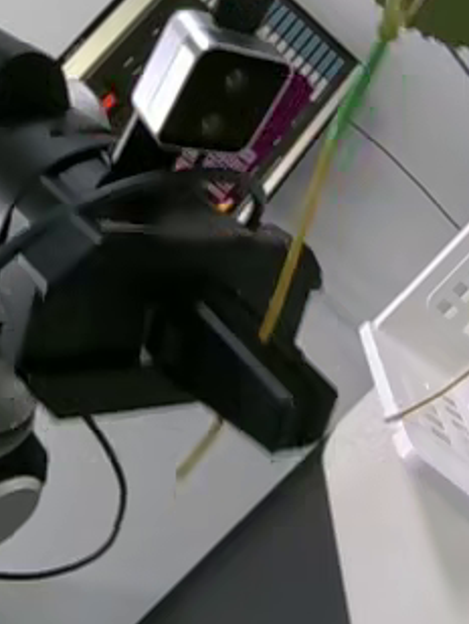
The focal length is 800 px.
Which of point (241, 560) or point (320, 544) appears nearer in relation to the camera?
point (320, 544)

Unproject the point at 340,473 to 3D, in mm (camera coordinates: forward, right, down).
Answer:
(970, 125, 188)

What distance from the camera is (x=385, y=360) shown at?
0.791m

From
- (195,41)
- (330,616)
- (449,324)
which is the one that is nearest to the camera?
(195,41)

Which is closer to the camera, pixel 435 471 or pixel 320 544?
pixel 435 471

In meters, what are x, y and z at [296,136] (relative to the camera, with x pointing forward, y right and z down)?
(2.077, 0.164, -0.469)

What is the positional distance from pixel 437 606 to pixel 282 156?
1518mm

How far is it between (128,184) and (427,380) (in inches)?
23.98

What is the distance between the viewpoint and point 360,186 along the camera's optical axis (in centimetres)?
232.1

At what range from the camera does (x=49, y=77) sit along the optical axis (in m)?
0.343

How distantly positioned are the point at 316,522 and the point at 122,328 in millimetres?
2357

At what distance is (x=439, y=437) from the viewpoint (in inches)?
28.02

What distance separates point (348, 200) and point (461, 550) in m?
1.711

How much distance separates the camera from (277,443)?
237mm

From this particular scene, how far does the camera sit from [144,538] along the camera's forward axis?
291.1cm

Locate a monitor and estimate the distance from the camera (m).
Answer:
(310,49), 2.111 m

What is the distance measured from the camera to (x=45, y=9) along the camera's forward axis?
2123 millimetres

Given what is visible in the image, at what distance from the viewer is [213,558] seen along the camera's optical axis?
2.941 metres
